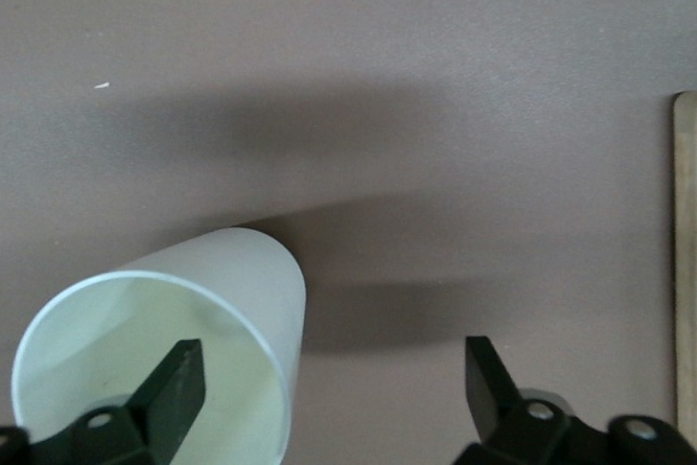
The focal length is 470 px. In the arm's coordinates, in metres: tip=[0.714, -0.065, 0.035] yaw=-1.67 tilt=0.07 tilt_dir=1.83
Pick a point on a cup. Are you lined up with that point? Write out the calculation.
Cup: pixel (226, 287)
Going straight down, the gripper lands at: (344, 305)
Gap right in the image: about -0.024 m
Gap up in the image: about 0.036 m
Image right, in the arm's axes = (cos(yaw), sin(yaw)) = (cos(-1.67), sin(-1.67)) = (-0.099, -0.995)
Image up, in the arm's axes = (-sin(yaw), cos(yaw)) = (0.995, -0.099)
Move = gap right * image right + gap up * image up = -0.024 * (-0.099, -0.995) + 0.036 * (0.995, -0.099) = (0.038, 0.020) m
New position = tip + move = (0.714, -0.065) + (0.038, 0.020) = (0.752, -0.045) m
Length of the move = sqrt(0.038^2 + 0.020^2) = 0.043 m
Lined up (within 0.02 m)? 0.043 >= 0.02, so no
